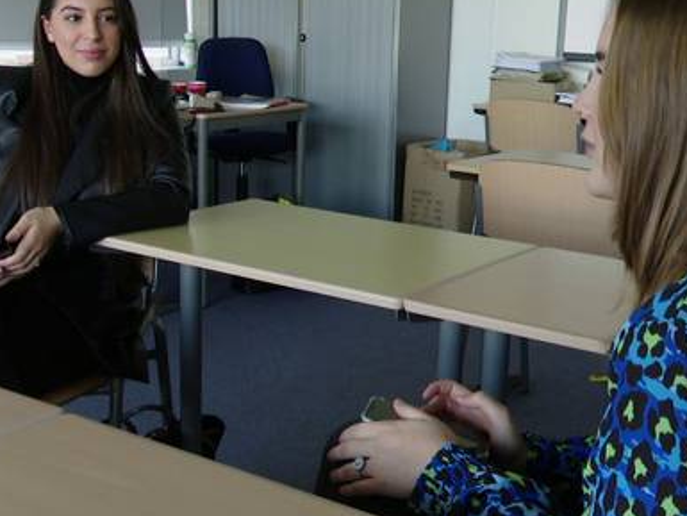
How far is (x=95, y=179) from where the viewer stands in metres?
2.12

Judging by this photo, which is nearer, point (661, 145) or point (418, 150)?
point (661, 145)

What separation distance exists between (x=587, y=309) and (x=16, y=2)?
13.2 ft

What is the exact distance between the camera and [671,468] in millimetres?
785

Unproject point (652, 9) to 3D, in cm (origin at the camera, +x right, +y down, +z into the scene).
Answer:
(26, -21, 88)

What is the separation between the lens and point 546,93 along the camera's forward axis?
16.1 ft

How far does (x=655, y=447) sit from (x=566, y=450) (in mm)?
489

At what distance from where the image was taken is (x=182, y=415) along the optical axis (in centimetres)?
222

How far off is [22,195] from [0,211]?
0.20 feet

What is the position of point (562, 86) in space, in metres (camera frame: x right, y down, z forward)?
(1.07, -0.84, 5.02)

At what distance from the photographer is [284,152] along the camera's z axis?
528 centimetres

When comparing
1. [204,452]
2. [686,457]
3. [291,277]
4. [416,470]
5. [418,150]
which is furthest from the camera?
[418,150]

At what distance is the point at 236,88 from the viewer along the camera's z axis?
18.0 feet

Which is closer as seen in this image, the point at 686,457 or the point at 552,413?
the point at 686,457

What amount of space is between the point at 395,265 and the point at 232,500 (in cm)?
102

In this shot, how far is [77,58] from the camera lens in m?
2.18

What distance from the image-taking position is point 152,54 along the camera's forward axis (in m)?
5.90

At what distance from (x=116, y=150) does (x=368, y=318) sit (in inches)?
81.0

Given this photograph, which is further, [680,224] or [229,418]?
[229,418]

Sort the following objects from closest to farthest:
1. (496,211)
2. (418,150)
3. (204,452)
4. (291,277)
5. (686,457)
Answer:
1. (686,457)
2. (291,277)
3. (204,452)
4. (496,211)
5. (418,150)

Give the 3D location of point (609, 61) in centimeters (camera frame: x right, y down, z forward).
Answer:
(24, -18, 92)

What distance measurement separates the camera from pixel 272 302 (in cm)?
422

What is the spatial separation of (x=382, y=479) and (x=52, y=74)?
1.38 meters
